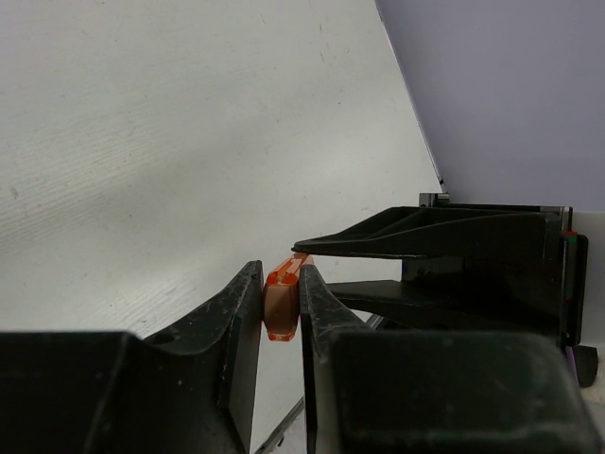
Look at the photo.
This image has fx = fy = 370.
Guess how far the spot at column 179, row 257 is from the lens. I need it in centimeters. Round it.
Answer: Approximately 37 cm
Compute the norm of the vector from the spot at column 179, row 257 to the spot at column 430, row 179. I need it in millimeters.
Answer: Approximately 512 mm
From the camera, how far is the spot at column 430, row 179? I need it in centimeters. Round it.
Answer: Approximately 70 cm
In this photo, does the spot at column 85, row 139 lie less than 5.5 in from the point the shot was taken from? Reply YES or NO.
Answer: NO
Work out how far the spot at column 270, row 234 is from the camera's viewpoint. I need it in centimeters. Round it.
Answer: Approximately 45 cm
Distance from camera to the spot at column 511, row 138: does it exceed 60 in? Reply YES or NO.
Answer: NO
